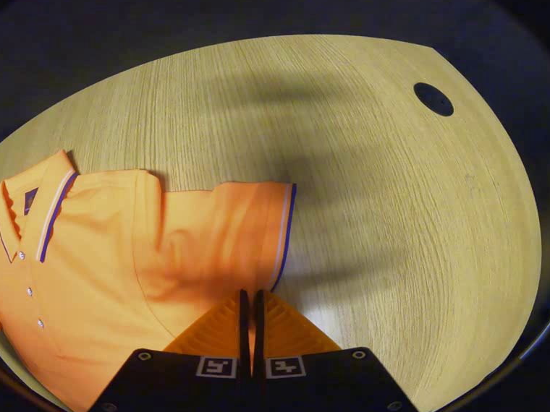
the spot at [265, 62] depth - 0.200 meters.
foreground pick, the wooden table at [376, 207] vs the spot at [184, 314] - The spot at [184, 314].
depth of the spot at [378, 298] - 0.138 meters.
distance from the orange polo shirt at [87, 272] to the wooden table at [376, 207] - 0.232 meters.
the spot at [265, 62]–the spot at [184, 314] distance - 0.269 meters.
